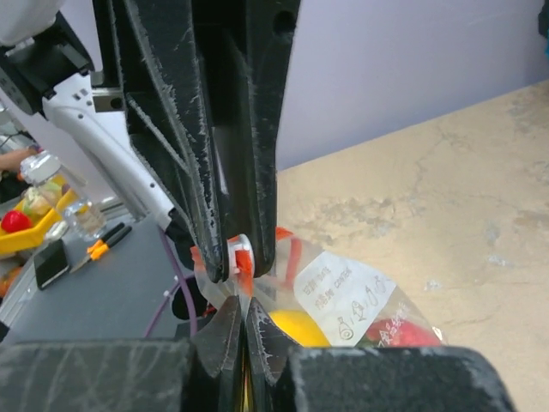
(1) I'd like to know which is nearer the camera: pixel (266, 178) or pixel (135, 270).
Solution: Pixel (266, 178)
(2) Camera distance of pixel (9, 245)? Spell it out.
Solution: Ninety-nine centimetres
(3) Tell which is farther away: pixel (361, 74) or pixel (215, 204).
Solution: Pixel (361, 74)
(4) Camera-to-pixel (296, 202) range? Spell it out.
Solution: Sixty-two centimetres
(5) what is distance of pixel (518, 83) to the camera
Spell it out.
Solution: Sixty-three centimetres
